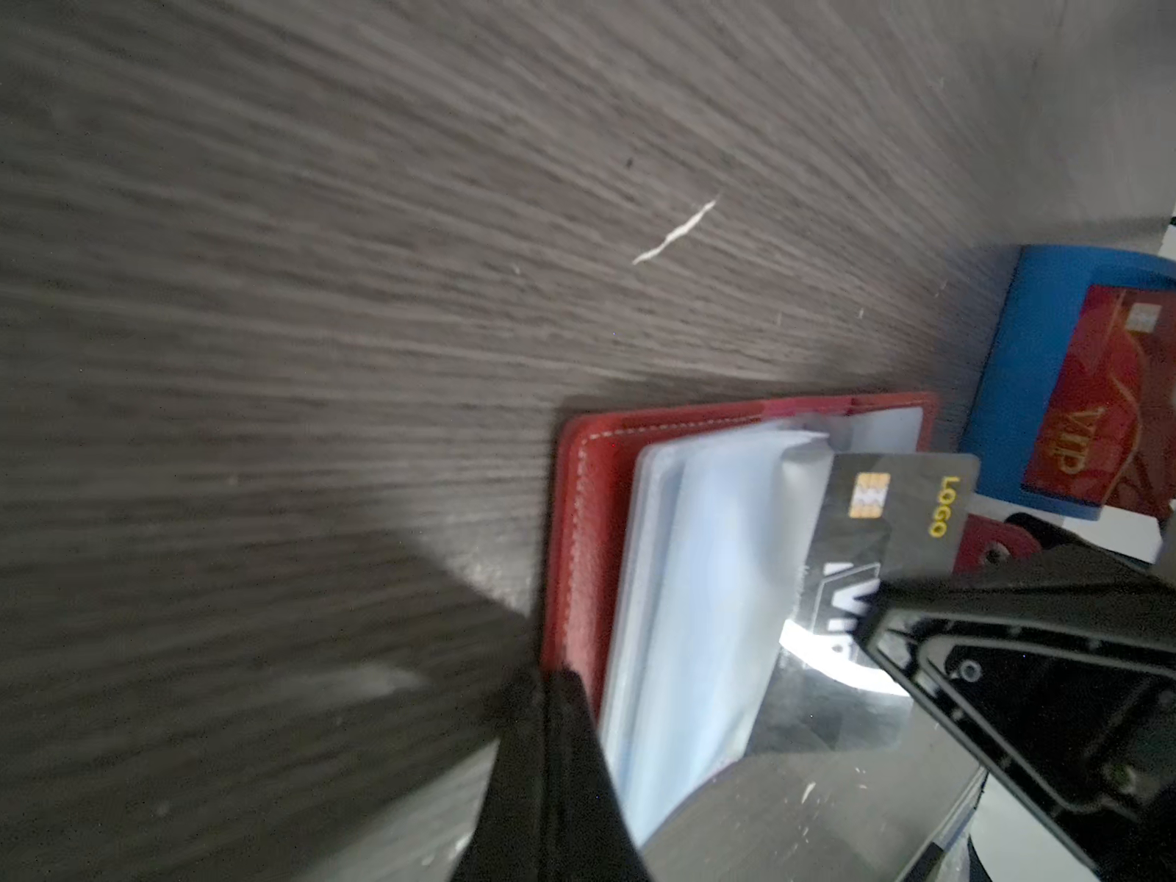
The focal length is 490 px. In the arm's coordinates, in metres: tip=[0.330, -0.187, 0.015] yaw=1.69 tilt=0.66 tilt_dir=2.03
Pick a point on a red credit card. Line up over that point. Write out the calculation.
Red credit card: at (1110, 398)
Spot straight below the gripper: (530, 707)
Gap right in the picture ≈ 0.263 m
Gap up in the picture ≈ 0.032 m
Picture right, in the arm's axes = (cos(yaw), sin(yaw)) = (cos(1.69), sin(1.69)) = (-0.119, 0.993)
Picture up, in the arm's axes = (-sin(yaw), cos(yaw)) = (-0.993, -0.119)
Move = gap right × picture right + gap up × picture up = 0.263 × (-0.119, 0.993) + 0.032 × (-0.993, -0.119) = (-0.063, 0.257) m
Goal = tip + move = (0.330, -0.187) + (-0.063, 0.257) = (0.267, 0.070) m
Length of the move = √((-0.063)² + 0.257²) = 0.265 m
Lined up before the move (within 0.02 m)? 0.265 ≥ 0.02, so no
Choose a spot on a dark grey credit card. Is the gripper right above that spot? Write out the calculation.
Dark grey credit card: at (890, 519)
Spot straight below the gripper: (530, 707)
Gap right in the picture ≈ 0.093 m
Gap up in the picture ≈ 0.021 m
Picture right, in the arm's axes = (cos(yaw), sin(yaw)) = (cos(1.69), sin(1.69)) = (-0.119, 0.993)
Picture up, in the arm's axes = (-sin(yaw), cos(yaw)) = (-0.993, -0.119)
Move = gap right × picture right + gap up × picture up = 0.093 × (-0.119, 0.993) + 0.021 × (-0.993, -0.119) = (-0.032, 0.090) m
Goal = tip + move = (0.330, -0.187) + (-0.032, 0.090) = (0.298, -0.097) m
Length of the move = √((-0.032)² + 0.090²) = 0.096 m
Lined up (within 0.02 m)? 0.096 ≥ 0.02, so no
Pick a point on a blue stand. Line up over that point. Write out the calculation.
Blue stand: at (1019, 383)
Spot straight below the gripper: (530, 707)
Gap right in the picture ≈ 0.245 m
Gap up in the picture ≈ 0.036 m
Picture right, in the arm's axes = (cos(yaw), sin(yaw)) = (cos(1.69), sin(1.69)) = (-0.119, 0.993)
Picture up, in the arm's axes = (-sin(yaw), cos(yaw)) = (-0.993, -0.119)
Move = gap right × picture right + gap up × picture up = 0.245 × (-0.119, 0.993) + 0.036 × (-0.993, -0.119) = (-0.065, 0.239) m
Goal = tip + move = (0.330, -0.187) + (-0.065, 0.239) = (0.265, 0.052) m
Length of the move = √((-0.065)² + 0.239²) = 0.248 m
Lined up before the move (within 0.02 m)? 0.248 ≥ 0.02, so no
